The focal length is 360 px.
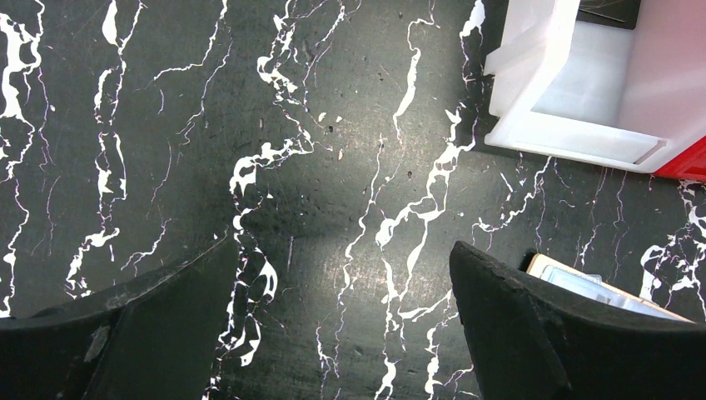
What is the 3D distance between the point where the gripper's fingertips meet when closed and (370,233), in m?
0.11

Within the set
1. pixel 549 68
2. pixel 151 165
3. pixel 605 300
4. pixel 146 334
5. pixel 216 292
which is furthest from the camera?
pixel 605 300

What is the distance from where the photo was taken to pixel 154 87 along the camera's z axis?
0.23m

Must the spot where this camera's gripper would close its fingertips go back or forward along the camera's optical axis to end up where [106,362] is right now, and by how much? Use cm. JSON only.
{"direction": "back", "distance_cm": 8.0}

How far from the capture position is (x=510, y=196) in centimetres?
26.6

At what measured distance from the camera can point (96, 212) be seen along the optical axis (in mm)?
238

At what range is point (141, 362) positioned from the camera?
0.264 feet

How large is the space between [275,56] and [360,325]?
198 mm

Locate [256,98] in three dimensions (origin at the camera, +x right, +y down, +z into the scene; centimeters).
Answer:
(-6.1, -7.0, 24.2)

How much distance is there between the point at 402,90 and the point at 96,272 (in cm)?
24.4

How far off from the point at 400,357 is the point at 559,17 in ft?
0.78

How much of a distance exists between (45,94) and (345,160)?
0.650 ft

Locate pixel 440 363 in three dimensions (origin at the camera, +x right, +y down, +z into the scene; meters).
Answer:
(0.071, 0.122, 0.273)

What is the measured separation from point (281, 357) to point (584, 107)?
287 millimetres

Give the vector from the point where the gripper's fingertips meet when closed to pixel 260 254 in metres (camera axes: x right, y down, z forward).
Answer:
(-0.058, 0.018, 0.102)

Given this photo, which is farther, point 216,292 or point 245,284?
point 245,284

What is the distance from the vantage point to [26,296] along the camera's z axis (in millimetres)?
239

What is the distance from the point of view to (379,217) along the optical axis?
0.26m

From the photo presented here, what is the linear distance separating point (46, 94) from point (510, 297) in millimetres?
288

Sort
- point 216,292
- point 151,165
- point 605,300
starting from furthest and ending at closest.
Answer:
point 605,300, point 151,165, point 216,292

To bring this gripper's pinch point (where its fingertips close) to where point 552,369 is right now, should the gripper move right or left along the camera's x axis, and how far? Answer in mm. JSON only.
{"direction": "right", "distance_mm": 46}

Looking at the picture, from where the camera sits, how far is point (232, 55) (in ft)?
0.78

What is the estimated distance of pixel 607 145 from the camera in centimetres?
22.8

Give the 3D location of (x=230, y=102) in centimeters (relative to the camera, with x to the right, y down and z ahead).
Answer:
(-7.8, -6.7, 24.0)

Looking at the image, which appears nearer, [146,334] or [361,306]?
[146,334]

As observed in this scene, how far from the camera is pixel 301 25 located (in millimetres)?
240
